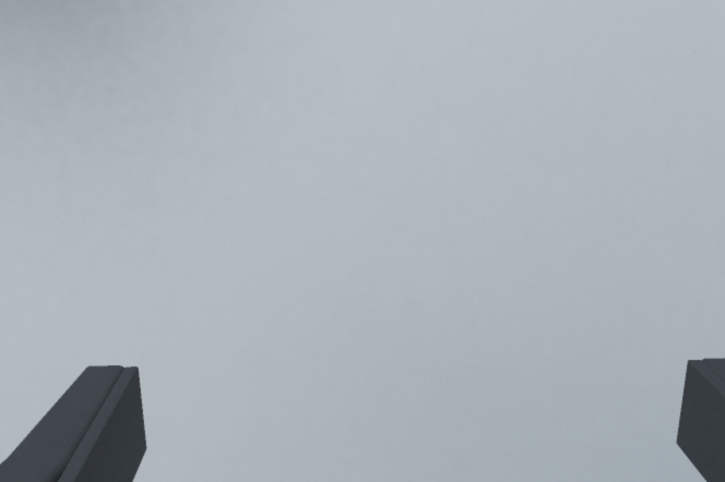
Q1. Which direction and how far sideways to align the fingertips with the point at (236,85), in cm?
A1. 3.9 centimeters to the left.

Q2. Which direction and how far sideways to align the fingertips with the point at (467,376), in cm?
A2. 2.5 centimeters to the right.

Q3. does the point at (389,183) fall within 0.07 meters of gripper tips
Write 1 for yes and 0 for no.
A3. 0

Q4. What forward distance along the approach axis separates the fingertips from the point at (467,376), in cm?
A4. About 8.5 centimeters.

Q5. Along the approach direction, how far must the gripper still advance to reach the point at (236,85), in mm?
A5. About 121 millimeters.

